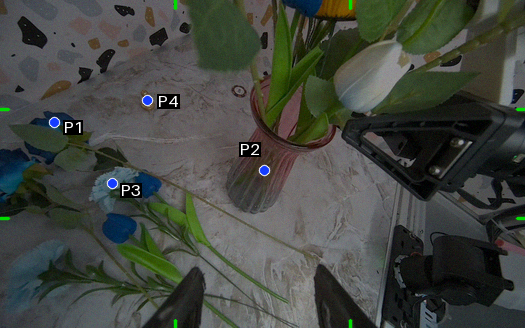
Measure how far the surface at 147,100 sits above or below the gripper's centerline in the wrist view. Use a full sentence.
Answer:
Aligning the fingers with the surface at 147,100, as seen in the wrist camera, takes a vertical move of 3.6cm up.
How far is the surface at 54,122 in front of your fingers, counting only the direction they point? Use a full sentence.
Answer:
The forward distance from the fingertips along the tool axis to the surface at 54,122 is 22.0cm.
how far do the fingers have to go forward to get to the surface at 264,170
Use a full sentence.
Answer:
In the pointing direction, the distance still to close between the jaws and the surface at 264,170 is 16.8cm.
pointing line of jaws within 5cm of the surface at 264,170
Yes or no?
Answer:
yes
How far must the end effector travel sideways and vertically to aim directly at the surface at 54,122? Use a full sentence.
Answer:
Depth aside, aligning with the surface at 54,122 needs a move of 31.3cm left and 2.4cm up.
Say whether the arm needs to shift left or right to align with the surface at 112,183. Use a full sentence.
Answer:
The side of the gripper that the surface at 112,183 is on is the left.
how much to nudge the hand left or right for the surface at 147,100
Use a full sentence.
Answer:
The lateral offset of the surface at 147,100 from the gripper fingertips is 23.8cm left.
